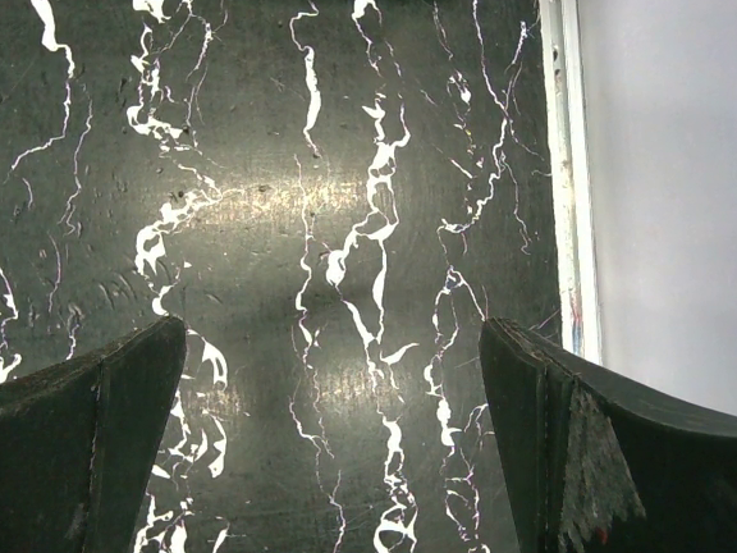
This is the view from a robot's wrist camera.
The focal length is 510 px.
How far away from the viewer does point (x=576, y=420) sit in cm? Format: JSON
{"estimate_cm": 8.9}
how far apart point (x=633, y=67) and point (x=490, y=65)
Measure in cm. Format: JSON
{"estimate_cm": 9.0}
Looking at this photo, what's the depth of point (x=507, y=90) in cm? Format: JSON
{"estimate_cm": 31.0}
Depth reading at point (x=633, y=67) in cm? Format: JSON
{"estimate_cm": 31.1}
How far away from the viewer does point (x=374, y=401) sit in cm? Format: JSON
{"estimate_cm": 30.5}
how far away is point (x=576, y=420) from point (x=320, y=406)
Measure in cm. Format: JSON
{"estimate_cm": 22.7}
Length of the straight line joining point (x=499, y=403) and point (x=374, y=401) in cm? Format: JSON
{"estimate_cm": 18.1}
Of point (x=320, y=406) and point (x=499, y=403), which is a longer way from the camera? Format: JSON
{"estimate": "point (x=320, y=406)"}
